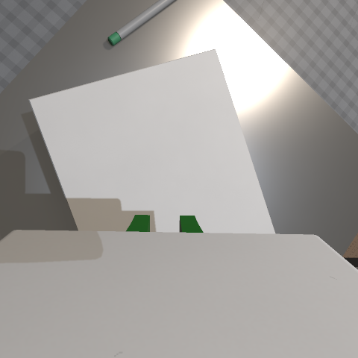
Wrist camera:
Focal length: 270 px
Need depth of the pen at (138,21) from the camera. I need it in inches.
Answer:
11.3
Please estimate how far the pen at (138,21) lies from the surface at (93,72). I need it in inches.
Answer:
2.9
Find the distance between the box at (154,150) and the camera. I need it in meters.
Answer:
0.222
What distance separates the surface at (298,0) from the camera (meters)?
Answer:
0.348
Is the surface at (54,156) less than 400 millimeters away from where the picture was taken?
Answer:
Yes.
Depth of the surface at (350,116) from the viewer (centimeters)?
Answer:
36.8
